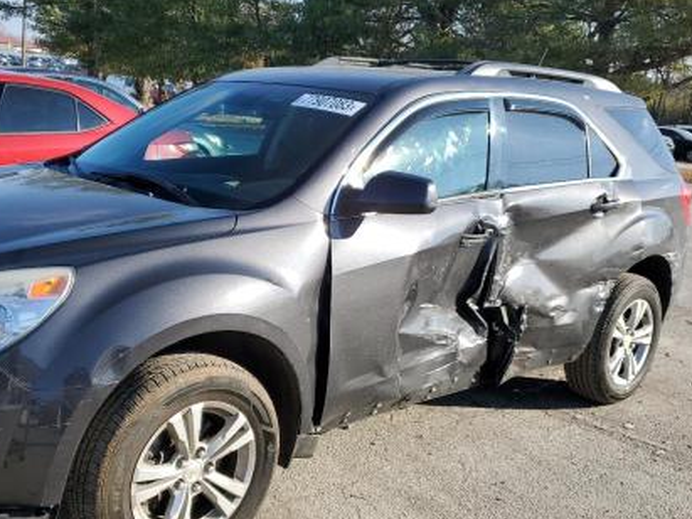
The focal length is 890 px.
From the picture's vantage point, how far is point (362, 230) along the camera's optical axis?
11.5 feet

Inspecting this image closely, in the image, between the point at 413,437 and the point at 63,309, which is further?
the point at 413,437

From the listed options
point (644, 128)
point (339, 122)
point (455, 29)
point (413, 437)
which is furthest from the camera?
point (455, 29)

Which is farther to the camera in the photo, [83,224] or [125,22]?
[125,22]

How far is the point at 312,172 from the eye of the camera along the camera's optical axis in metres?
3.54

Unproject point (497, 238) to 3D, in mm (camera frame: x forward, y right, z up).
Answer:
(4102, 685, 93)

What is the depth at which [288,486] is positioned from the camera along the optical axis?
385cm

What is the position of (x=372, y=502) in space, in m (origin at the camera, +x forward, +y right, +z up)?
(3.76, 0.11, -1.04)

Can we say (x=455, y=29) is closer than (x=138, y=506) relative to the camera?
No

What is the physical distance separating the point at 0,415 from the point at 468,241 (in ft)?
7.06

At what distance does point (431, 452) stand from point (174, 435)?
171 cm

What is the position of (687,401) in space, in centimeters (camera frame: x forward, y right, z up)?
(550, 207, -87)

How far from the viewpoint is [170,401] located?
114 inches

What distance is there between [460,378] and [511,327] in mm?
372

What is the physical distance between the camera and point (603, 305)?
16.0 feet

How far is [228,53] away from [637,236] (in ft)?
104

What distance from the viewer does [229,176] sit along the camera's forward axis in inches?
149

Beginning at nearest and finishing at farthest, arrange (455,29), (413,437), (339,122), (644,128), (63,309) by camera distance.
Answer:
(63,309)
(339,122)
(413,437)
(644,128)
(455,29)

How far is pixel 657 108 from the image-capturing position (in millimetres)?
54246

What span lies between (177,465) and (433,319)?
4.42 ft

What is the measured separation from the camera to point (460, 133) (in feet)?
13.6

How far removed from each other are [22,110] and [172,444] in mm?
4823

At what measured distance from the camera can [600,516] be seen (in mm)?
3846
